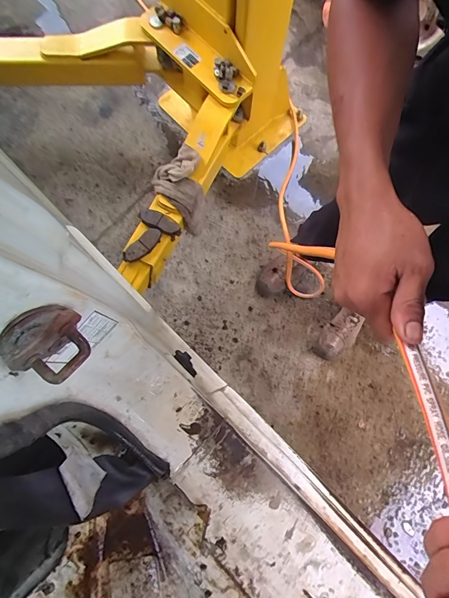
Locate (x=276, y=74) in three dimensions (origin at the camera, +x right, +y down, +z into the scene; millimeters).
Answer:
(166, -714, 1121)

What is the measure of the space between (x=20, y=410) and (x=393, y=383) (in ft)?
4.03

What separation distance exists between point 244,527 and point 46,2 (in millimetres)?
2116

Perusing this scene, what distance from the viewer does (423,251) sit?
284mm

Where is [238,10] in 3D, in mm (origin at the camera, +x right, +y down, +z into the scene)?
(34, -700, 853)

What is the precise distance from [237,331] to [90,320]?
996mm

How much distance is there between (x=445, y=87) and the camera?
43.5 centimetres

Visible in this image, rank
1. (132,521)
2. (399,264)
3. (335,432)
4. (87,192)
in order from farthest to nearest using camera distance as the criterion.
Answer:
(87,192)
(335,432)
(132,521)
(399,264)

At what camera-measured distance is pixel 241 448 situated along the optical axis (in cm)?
38.3

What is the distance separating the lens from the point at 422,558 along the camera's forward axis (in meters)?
1.05

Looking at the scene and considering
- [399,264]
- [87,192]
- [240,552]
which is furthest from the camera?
[87,192]

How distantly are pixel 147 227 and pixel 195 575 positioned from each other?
2.674 feet

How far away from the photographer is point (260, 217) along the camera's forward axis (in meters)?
1.33

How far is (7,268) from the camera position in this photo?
151mm

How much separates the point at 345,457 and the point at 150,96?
59.61 inches

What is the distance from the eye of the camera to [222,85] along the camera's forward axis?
98.7 cm

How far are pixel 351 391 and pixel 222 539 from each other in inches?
37.95

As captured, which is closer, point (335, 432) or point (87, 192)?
point (335, 432)

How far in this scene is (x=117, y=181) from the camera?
52.07 inches

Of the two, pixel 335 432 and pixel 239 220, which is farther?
pixel 239 220

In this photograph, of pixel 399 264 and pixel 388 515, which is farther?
pixel 388 515

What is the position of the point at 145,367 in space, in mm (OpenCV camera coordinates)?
(-84, 73, 374)

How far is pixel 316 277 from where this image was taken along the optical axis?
4.118 ft
